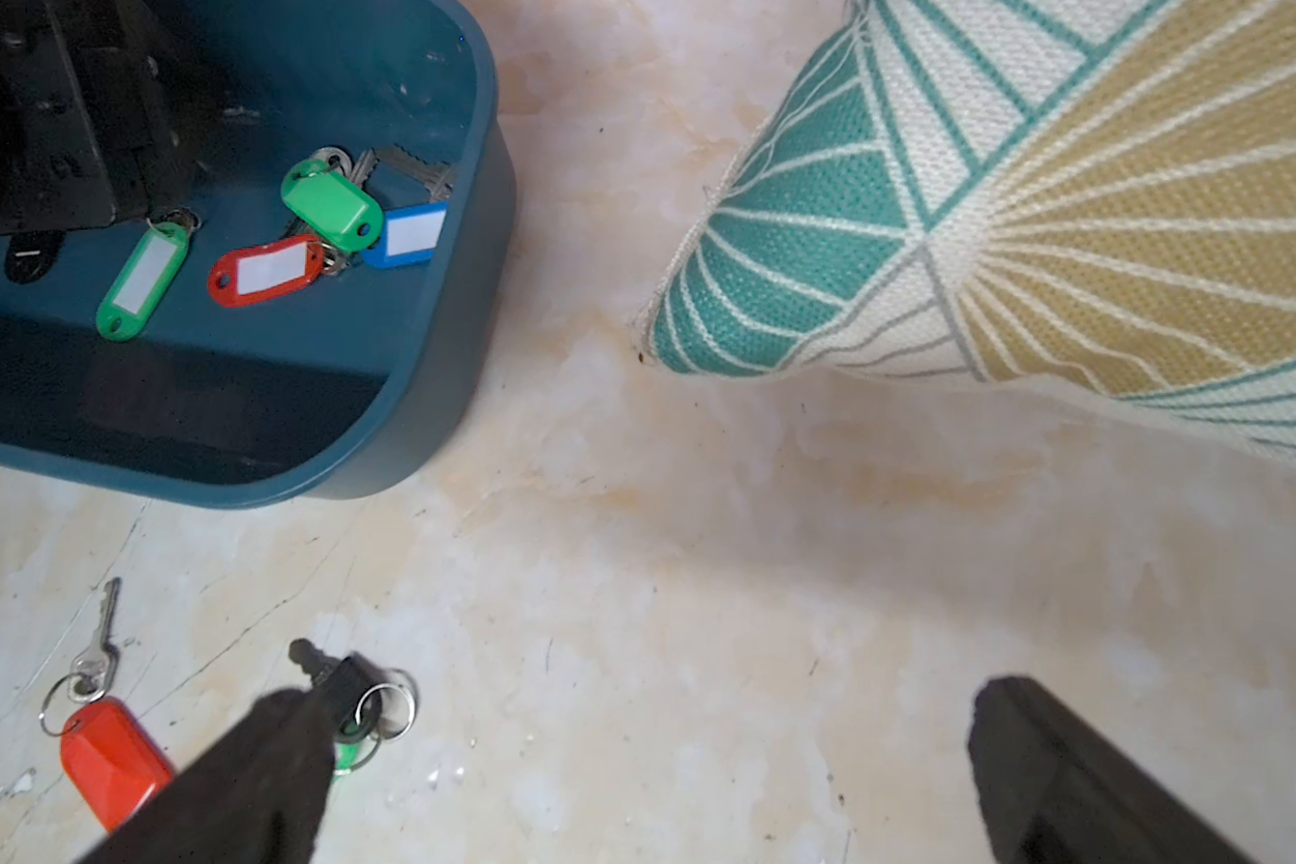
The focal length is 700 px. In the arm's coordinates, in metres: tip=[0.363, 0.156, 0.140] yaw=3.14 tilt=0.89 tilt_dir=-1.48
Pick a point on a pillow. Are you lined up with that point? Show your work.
Pillow: at (1199, 136)
Spot straight below the gripper: (694, 706)
Offset right in the picture ~ 0.097 m
Offset up in the picture ~ 0.089 m
Picture right, in the arm's axes = (cos(yaw), sin(yaw)) = (cos(3.14), sin(3.14)) = (-1.000, 0.002)
Picture up, in the arm's axes = (-sin(yaw), cos(yaw)) = (-0.002, -1.000)
Move = offset right * picture right + offset up * picture up = 0.097 * (-1.000, 0.002) + 0.089 * (-0.002, -1.000) = (-0.097, -0.089) m
Target = tip + move = (0.363, 0.156) + (-0.097, -0.089) = (0.266, 0.067) m
Distance to move = sqrt((-0.097)**2 + (-0.089)**2) = 0.132 m
Lined up (within 0.02 m)? 0.132 >= 0.02, so no
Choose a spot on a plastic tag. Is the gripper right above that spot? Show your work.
Plastic tag: at (413, 227)
Spot straight below the gripper: (694, 706)
Offset right in the picture ~ -0.104 m
Offset up in the picture ~ 0.155 m
Picture right, in the arm's axes = (cos(yaw), sin(yaw)) = (cos(3.14), sin(3.14)) = (-1.000, 0.002)
Picture up, in the arm's axes = (-sin(yaw), cos(yaw)) = (-0.002, -1.000)
Move = offset right * picture right + offset up * picture up = -0.104 * (-1.000, 0.002) + 0.155 * (-0.002, -1.000) = (0.104, -0.155) m
Target = tip + move = (0.363, 0.156) + (0.104, -0.155) = (0.467, 0.001) m
Distance to move = sqrt(0.104**2 + (-0.155)**2) = 0.187 m
Lined up (within 0.02 m)? 0.187 >= 0.02, so no
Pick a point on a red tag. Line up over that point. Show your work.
Red tag: at (254, 273)
Spot straight below the gripper: (694, 706)
Offset right in the picture ~ -0.167 m
Offset up in the picture ~ 0.140 m
Picture right, in the arm's axes = (cos(yaw), sin(yaw)) = (cos(3.14), sin(3.14)) = (-1.000, 0.002)
Picture up, in the arm's axes = (-sin(yaw), cos(yaw)) = (-0.002, -1.000)
Move = offset right * picture right + offset up * picture up = -0.167 * (-1.000, 0.002) + 0.140 * (-0.002, -1.000) = (0.167, -0.140) m
Target = tip + move = (0.363, 0.156) + (0.167, -0.140) = (0.530, 0.016) m
Distance to move = sqrt(0.167**2 + (-0.140)**2) = 0.218 m
Lined up before moving (within 0.02 m)? 0.218 >= 0.02, so no
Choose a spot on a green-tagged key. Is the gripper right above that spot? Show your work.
Green-tagged key: at (137, 291)
Spot straight below the gripper: (694, 706)
Offset right in the picture ~ -0.215 m
Offset up in the picture ~ 0.135 m
Picture right, in the arm's axes = (cos(yaw), sin(yaw)) = (cos(3.14), sin(3.14)) = (-1.000, 0.002)
Picture up, in the arm's axes = (-sin(yaw), cos(yaw)) = (-0.002, -1.000)
Move = offset right * picture right + offset up * picture up = -0.215 * (-1.000, 0.002) + 0.135 * (-0.002, -1.000) = (0.215, -0.135) m
Target = tip + move = (0.363, 0.156) + (0.215, -0.135) = (0.578, 0.021) m
Distance to move = sqrt(0.215**2 + (-0.135)**2) = 0.254 m
Lined up (within 0.02 m)? 0.254 >= 0.02, so no
